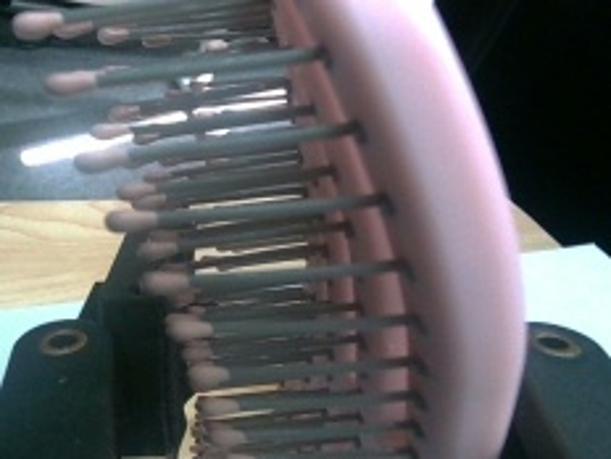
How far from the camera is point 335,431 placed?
0.069 m

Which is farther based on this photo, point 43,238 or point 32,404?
point 43,238

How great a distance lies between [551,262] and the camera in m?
0.483

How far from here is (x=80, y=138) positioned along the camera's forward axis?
138.4 centimetres

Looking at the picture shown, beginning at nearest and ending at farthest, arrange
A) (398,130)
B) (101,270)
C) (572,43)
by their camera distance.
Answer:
(398,130) < (101,270) < (572,43)

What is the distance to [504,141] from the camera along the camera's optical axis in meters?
1.365

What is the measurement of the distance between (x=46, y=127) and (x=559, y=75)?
3.853 feet

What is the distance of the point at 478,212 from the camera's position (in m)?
0.055

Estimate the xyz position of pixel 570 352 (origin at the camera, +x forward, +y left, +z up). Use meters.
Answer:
(0.075, -0.032, -0.015)

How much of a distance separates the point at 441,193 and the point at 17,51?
1795mm

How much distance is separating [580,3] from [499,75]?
0.645ft

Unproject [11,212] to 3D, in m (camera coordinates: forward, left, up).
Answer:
(0.309, 0.169, 0.010)

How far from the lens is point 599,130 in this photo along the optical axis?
123.5 cm

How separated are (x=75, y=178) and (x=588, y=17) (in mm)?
1135

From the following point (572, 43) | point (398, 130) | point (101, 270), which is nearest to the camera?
point (398, 130)

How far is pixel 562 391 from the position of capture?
67 mm

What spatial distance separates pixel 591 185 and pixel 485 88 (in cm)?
30.7

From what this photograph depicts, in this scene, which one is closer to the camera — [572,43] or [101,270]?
[101,270]

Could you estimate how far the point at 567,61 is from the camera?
4.136ft

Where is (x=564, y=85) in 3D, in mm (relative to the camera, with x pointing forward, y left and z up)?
(1270, -528, 297)

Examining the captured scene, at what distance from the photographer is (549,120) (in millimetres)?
1298

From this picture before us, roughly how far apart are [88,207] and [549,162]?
3.855ft
